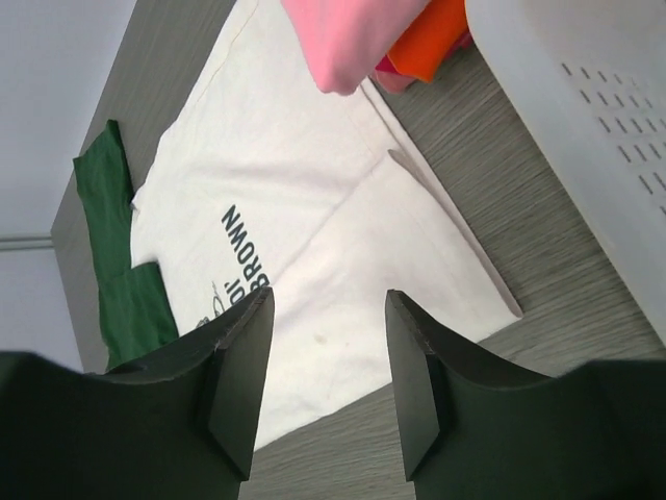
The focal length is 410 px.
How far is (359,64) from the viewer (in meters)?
0.161

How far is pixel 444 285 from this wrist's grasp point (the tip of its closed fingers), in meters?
0.128

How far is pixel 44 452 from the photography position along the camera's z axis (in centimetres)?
3.9

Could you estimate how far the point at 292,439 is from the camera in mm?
370

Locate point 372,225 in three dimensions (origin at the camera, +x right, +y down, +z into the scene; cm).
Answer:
(2.7, -1.7, 29.0)

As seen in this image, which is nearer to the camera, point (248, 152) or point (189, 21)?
point (248, 152)

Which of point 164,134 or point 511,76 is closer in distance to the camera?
point 511,76

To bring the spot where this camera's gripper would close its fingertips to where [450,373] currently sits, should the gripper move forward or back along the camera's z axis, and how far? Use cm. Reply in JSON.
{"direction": "back", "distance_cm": 7.7}

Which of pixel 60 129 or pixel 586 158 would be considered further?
pixel 60 129

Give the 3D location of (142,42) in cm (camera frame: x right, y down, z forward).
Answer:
(-24.2, -26.0, 50.7)

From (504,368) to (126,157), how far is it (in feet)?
1.992

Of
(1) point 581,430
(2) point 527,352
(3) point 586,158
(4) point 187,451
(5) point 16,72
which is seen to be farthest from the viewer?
(5) point 16,72

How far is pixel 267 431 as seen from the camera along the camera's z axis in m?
0.394

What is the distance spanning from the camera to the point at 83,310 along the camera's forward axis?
0.762 m

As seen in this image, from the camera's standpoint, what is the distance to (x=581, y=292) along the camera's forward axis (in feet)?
0.670

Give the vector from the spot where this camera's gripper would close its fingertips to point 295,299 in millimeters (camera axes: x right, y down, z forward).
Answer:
(-31, 25, 202)

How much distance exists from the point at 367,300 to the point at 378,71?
0.505ft

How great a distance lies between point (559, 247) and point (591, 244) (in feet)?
0.048

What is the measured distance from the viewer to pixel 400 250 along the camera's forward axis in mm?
276

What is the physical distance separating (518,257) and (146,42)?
505 millimetres

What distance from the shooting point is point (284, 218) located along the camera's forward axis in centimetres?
35.2

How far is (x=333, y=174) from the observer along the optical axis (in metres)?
0.310

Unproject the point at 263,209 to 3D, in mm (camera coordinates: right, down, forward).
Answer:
(-64, -36, 370)

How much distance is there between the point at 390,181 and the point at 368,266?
0.204 ft

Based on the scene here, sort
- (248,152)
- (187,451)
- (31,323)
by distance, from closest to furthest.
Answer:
1. (187,451)
2. (248,152)
3. (31,323)

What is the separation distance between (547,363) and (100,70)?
67.7 cm

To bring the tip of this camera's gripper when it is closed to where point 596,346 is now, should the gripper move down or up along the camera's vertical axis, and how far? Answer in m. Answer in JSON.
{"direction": "down", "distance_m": 0.030}
